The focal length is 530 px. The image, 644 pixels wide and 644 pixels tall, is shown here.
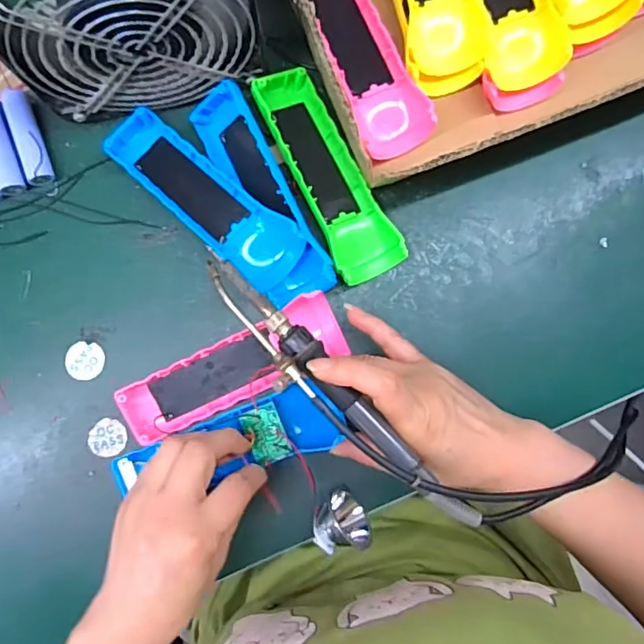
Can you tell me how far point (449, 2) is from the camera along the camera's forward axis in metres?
0.349

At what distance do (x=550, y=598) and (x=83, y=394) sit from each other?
1.040 ft

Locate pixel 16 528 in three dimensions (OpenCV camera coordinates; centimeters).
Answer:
(-21.6, 14.6, 37.3)

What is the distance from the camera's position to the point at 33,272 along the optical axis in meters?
0.382

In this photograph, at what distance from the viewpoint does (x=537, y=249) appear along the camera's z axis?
38.2 cm

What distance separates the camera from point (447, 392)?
30.6 centimetres

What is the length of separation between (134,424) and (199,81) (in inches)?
9.31

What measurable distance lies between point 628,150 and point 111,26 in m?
0.354

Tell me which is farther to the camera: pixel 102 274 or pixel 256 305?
pixel 102 274

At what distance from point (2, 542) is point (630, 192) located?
51.4cm

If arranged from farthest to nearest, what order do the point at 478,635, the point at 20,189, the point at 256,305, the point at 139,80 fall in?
the point at 20,189 > the point at 139,80 > the point at 256,305 > the point at 478,635

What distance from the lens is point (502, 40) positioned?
0.357 m

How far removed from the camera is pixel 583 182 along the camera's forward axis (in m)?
0.383

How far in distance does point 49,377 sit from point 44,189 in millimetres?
135

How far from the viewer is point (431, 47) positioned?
340 mm

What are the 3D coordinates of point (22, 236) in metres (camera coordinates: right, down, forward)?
(-0.217, -0.062, 0.383)

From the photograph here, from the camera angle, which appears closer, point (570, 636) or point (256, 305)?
point (570, 636)

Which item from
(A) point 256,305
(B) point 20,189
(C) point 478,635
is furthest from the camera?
(B) point 20,189

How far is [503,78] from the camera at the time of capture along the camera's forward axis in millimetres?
361

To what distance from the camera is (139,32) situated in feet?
0.973

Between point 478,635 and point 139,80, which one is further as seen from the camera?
point 139,80

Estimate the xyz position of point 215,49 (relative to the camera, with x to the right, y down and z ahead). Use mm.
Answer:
(-65, -168, 325)

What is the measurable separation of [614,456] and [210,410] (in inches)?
10.33
